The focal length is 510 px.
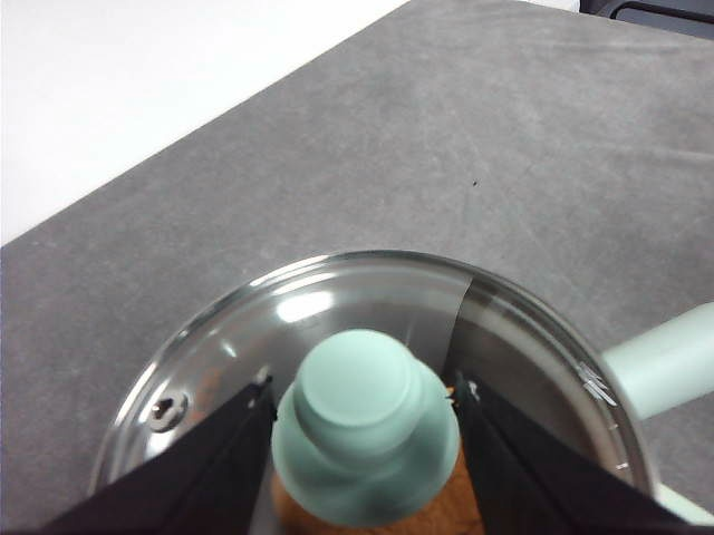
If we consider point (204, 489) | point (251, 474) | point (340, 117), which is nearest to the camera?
point (204, 489)

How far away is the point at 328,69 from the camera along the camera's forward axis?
60.2 centimetres

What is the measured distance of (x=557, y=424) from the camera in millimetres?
164

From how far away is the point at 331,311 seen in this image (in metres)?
0.200

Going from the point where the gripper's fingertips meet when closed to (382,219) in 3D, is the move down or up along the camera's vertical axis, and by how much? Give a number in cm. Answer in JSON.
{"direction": "up", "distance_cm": 7.1}

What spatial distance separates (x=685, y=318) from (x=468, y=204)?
9.58 inches

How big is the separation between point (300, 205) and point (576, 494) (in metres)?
0.390

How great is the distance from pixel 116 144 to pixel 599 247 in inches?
17.06

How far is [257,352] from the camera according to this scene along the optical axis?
0.190 m

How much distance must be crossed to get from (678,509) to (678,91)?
46.0 centimetres

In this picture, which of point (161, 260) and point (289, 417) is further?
point (161, 260)

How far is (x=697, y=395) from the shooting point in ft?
0.632

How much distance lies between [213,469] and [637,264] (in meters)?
0.367

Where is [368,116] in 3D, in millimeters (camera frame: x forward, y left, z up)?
(528, -3, 158)

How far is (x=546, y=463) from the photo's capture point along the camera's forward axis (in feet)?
0.261

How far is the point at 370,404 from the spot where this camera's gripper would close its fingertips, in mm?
10

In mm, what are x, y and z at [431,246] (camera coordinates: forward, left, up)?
(399, -52, 17)

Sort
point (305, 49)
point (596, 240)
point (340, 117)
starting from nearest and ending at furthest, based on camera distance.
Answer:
point (596, 240) < point (340, 117) < point (305, 49)

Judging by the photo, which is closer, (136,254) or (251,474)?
(251,474)

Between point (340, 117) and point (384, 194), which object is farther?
point (340, 117)

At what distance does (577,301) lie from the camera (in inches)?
13.98

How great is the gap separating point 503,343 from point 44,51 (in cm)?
42.1

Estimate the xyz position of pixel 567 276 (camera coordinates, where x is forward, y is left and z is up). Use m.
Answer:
(0.370, -0.147, -0.006)

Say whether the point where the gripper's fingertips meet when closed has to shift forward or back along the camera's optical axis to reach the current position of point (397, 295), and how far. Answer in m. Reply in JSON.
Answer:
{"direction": "forward", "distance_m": 0.077}

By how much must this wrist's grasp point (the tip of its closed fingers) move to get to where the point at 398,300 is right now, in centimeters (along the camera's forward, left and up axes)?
(7.7, -1.2, 1.7)

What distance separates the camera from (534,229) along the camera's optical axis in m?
0.405

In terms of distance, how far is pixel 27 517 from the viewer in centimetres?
27.9
